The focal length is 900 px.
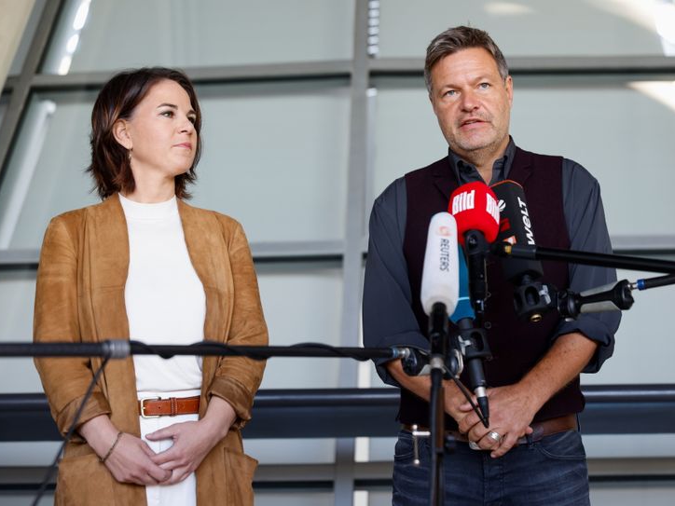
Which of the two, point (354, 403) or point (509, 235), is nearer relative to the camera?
point (509, 235)

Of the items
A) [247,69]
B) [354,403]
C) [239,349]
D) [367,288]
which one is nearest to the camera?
[239,349]

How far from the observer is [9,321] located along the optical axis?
3541 millimetres

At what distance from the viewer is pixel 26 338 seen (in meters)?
3.52

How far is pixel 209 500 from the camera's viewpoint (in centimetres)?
182

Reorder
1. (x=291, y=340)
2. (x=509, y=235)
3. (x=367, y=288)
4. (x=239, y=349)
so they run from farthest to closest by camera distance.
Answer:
(x=291, y=340)
(x=367, y=288)
(x=509, y=235)
(x=239, y=349)

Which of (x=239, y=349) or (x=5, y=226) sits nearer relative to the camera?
(x=239, y=349)

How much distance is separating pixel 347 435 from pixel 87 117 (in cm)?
208

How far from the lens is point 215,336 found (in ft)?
6.35

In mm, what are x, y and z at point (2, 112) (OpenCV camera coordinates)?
(-1514, -636, 4099)

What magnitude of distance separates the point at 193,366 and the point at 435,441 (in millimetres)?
776

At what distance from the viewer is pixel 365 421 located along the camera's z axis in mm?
2872

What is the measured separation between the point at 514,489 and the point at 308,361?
64.8 inches

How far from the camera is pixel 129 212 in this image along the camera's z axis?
2.08 metres

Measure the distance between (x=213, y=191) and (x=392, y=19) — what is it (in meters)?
1.26

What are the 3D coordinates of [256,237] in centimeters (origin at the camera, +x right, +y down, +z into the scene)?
(-33, -6, 366)

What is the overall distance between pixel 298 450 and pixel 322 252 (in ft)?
2.66

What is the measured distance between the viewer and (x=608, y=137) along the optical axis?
3877 millimetres

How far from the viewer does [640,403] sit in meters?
2.78

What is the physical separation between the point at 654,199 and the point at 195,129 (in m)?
2.23

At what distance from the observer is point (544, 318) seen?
1946mm

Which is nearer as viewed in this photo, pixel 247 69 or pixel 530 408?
pixel 530 408

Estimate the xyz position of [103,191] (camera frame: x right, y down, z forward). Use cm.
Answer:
(-56, -15, 216)
